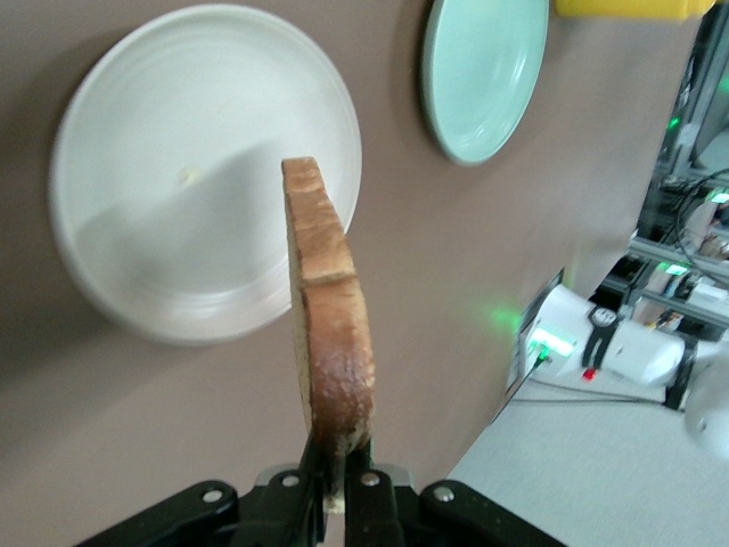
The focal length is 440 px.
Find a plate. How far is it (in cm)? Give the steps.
Pixel: (171, 205)
Edges: (101, 309), (304, 34)
Size in the image = sqrt((304 - 101)^2 + (309 - 34)^2) = 342 px
Actual size: about 20.6 cm
Distance from the camera = focal length * actual size / size in the image = 440 * 20.6 / 342 = 26.5 cm
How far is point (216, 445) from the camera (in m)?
0.37
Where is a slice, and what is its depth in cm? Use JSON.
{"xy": [330, 342], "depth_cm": 11.6}
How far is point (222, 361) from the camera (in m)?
0.34
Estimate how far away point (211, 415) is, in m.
0.35
